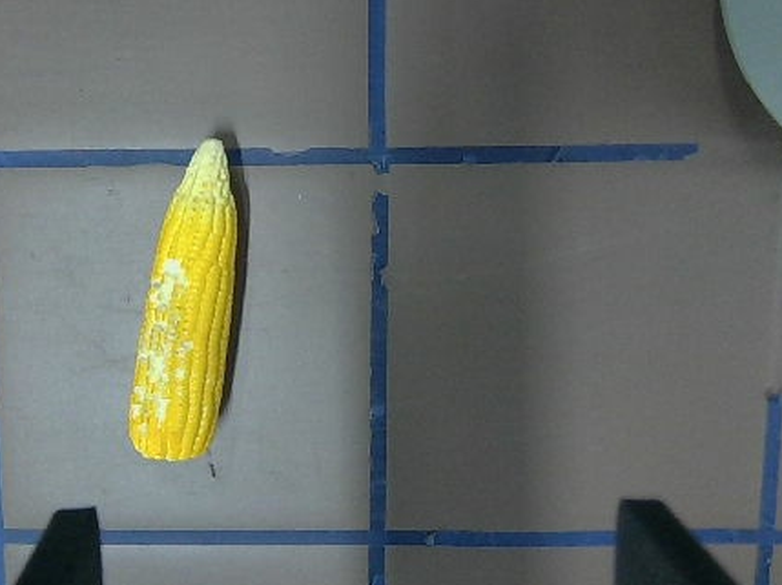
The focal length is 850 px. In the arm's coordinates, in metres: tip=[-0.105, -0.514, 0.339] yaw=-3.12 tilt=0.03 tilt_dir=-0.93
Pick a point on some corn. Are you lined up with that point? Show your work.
Corn: at (186, 328)
Where the gripper would land: (320, 265)
Gap right in the picture ≈ -0.075 m
Gap up in the picture ≈ -0.027 m
Picture right, in the arm's axes = (cos(yaw), sin(yaw)) = (cos(-3.12), sin(-3.12)) = (-1.000, -0.022)
Picture up, in the arm's axes = (-sin(yaw), cos(yaw)) = (0.022, -1.000)
Move = gap right × picture right + gap up × picture up = -0.075 × (-1.000, -0.022) + (-0.027) × (0.022, -1.000) = (0.074, 0.029) m
New position = tip + move = (-0.105, -0.514) + (0.074, 0.029) = (-0.031, -0.485) m
Distance to move = √(0.074² + 0.029²) = 0.079 m
Lined up (within 0.02 m)? 0.079 ≥ 0.02, so no
